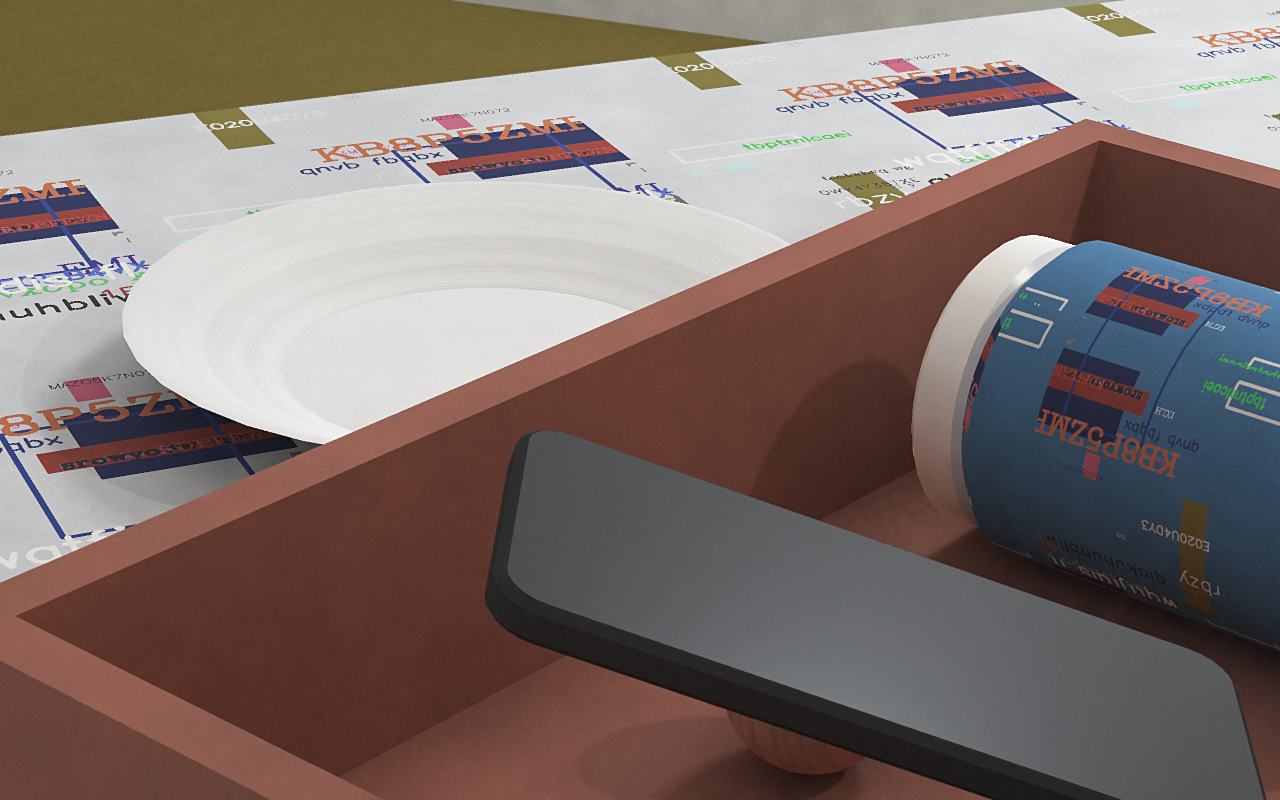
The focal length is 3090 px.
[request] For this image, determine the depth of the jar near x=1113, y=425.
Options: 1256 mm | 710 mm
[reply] 710 mm
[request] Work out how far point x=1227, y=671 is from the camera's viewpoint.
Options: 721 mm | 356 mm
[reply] 721 mm
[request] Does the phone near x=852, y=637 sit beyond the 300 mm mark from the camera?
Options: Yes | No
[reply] Yes
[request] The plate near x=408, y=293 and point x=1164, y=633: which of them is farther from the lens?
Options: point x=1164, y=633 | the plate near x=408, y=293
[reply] the plate near x=408, y=293
